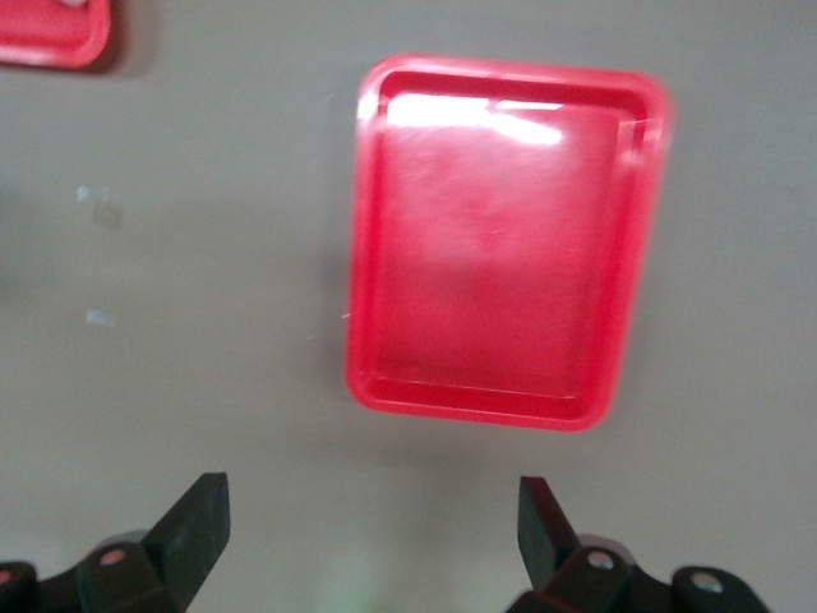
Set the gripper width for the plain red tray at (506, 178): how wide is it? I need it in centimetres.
26.3 centimeters wide.
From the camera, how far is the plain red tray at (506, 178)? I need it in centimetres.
Its depth is about 46.1 centimeters.
